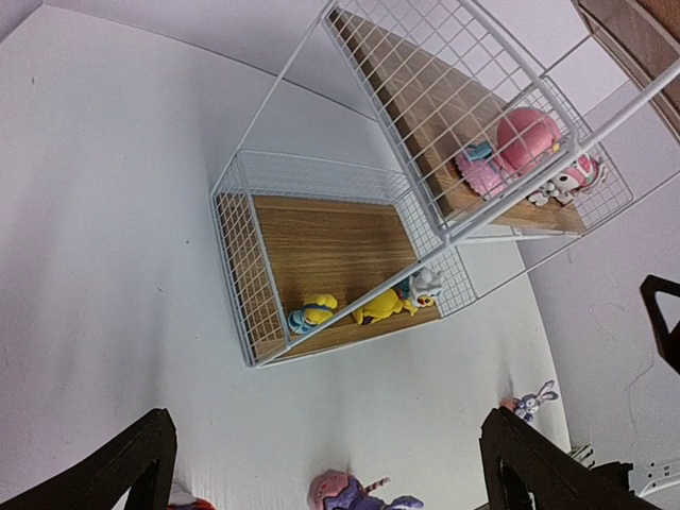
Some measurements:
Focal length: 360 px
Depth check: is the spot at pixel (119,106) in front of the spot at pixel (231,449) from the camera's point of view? no
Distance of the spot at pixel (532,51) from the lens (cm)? 59.5 cm
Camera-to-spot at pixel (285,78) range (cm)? 61.1 cm
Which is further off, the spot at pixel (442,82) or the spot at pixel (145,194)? the spot at pixel (145,194)
